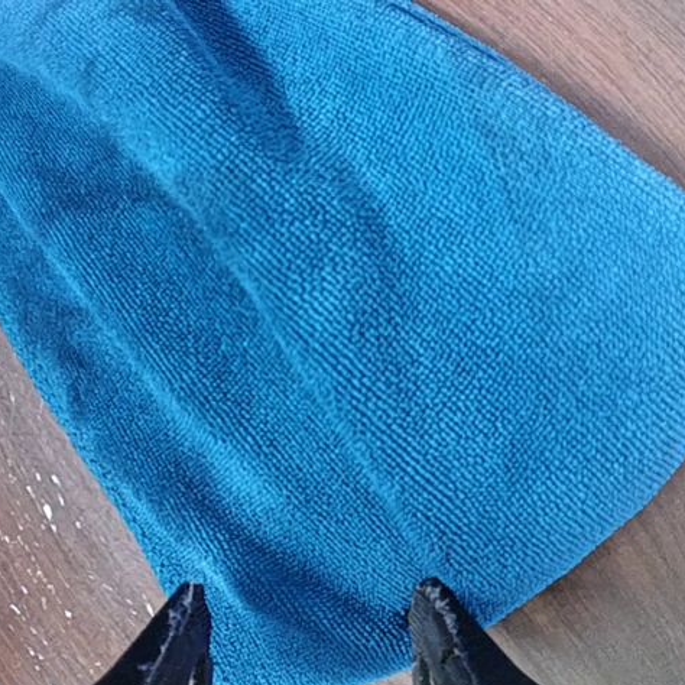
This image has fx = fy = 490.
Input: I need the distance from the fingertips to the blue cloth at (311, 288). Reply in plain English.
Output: Straight-line range from the fingertips to the blue cloth at (311, 288): 6.6 cm.
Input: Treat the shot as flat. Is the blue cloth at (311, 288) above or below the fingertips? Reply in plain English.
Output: In the shot, the blue cloth at (311, 288) is above the fingertips.
